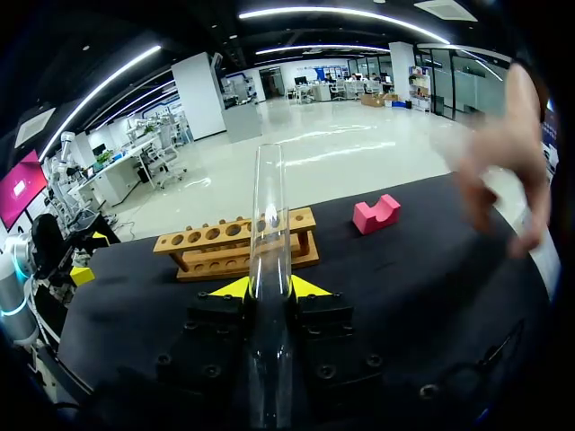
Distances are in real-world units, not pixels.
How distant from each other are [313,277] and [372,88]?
7.113 m

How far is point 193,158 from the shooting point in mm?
3415

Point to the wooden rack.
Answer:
(236, 246)

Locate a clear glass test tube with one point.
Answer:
(269, 224)

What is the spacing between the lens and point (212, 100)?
4.000 m

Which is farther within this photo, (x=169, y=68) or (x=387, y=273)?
(x=169, y=68)

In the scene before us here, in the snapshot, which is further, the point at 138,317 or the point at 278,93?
the point at 278,93

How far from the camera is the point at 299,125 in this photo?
145.13 inches

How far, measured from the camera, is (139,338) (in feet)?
0.636

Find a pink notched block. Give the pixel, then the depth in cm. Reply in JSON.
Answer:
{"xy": [378, 213], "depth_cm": 30.0}

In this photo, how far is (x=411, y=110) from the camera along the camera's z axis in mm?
4005

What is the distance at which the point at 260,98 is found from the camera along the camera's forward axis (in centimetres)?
554.5

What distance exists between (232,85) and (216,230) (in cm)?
614.1

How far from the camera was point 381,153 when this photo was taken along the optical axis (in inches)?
88.62

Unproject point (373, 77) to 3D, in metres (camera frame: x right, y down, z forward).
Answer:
(3.414, -4.601, 4.810)

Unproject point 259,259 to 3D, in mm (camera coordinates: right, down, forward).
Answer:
(-9, 28, 102)

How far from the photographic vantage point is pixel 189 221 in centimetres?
179.7

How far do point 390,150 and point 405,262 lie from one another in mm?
2658

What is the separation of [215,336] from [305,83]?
6.948 metres

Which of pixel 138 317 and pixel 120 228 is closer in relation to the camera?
pixel 138 317
